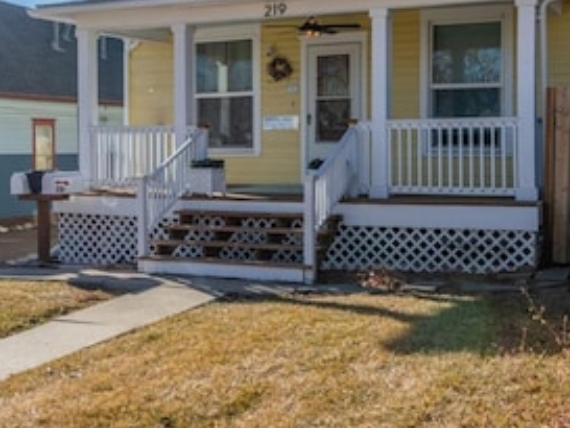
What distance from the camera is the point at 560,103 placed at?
31.5 ft

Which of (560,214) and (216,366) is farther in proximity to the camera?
(560,214)

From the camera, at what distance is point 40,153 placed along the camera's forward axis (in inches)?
836

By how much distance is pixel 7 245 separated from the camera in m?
16.1

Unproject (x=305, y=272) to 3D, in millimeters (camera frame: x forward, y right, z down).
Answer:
(9005, 217, 631)

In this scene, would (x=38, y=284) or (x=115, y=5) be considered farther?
(x=115, y=5)

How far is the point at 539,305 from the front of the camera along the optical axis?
7338 mm

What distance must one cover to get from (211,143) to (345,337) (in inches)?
287

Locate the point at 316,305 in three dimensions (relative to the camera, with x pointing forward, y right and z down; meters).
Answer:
(7.62, 0.28, 0.84)

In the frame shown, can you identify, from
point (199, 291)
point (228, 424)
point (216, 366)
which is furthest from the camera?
point (199, 291)

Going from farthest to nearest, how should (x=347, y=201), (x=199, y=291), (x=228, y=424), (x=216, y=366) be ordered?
(x=347, y=201) > (x=199, y=291) > (x=216, y=366) > (x=228, y=424)

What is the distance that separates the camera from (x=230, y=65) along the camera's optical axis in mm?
12909

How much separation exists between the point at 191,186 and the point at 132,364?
560 centimetres

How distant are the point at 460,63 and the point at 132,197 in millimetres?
4973

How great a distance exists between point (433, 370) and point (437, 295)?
3009 mm

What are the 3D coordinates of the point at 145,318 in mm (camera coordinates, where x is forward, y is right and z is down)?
(7244, -1257, 926)

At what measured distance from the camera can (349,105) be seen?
12260 millimetres

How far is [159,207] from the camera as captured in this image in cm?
1034

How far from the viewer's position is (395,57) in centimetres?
1191

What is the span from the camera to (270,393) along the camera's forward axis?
16.0 feet

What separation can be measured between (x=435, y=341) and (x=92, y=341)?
8.68 feet

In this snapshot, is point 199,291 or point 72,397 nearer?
point 72,397

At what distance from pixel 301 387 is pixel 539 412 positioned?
137cm
